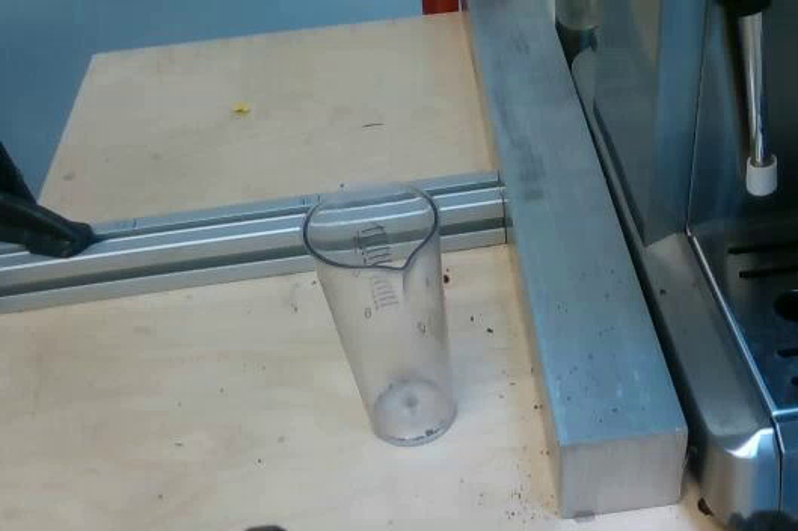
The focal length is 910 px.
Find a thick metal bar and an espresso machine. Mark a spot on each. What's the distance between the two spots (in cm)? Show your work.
Thick metal bar: at (614, 418), depth ≈ 35.3 cm
Espresso machine: at (779, 139), depth ≈ 39.3 cm
Gap in the image plane ≈ 14.0 cm
Depth gap = 39.3 - 35.3 = 4.0 cm
Straight-line distance = √(gap in the image plane² + depth gap²) = √(14.0² + 4.0²) = 14.6 cm
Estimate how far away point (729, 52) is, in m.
0.361
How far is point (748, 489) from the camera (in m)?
0.346
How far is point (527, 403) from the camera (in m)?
0.428
